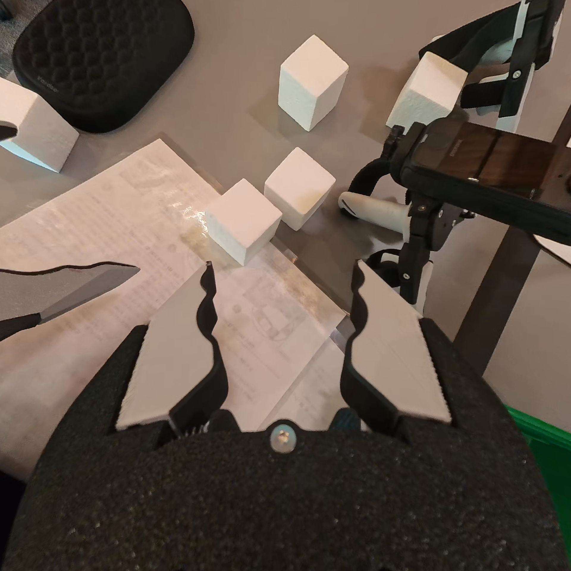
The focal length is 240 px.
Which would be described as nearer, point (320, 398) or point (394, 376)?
point (394, 376)

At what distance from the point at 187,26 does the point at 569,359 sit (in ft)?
1.903

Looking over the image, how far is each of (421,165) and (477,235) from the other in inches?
7.99

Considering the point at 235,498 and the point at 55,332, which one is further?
the point at 55,332

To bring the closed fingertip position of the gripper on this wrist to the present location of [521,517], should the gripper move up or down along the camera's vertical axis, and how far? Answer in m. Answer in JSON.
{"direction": "down", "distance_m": 0.057}

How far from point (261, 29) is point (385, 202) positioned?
264 mm

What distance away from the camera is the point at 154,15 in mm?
255

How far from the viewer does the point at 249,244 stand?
20.9 centimetres

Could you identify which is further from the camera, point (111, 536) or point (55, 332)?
point (55, 332)

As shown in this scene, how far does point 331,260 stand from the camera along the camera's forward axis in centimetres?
26.9

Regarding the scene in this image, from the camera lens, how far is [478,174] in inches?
5.48

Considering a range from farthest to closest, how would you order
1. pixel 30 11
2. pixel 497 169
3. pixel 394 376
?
pixel 30 11
pixel 497 169
pixel 394 376

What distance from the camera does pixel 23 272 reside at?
11.9 cm

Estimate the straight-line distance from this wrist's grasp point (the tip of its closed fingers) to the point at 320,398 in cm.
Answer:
16.9

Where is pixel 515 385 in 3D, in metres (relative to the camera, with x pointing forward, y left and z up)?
(0.275, -0.264, -0.115)

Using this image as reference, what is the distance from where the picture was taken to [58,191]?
248 millimetres

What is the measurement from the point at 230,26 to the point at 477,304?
17.19 inches

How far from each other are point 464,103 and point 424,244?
0.704 feet

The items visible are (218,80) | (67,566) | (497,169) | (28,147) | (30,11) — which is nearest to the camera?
(67,566)

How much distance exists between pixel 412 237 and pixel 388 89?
0.769ft

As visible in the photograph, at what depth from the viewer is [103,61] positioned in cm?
24.4

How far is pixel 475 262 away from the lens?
0.934ft

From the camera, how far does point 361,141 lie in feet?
0.935

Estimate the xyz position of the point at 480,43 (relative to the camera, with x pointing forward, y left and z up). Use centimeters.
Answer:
(24.3, -19.8, 24.6)

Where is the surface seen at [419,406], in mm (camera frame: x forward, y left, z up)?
(62, -35, -31)

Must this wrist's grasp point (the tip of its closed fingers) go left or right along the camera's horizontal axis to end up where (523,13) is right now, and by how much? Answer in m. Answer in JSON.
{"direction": "right", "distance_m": 0.210}

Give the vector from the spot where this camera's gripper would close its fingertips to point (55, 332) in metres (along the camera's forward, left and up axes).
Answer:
(0.079, 0.222, -0.059)
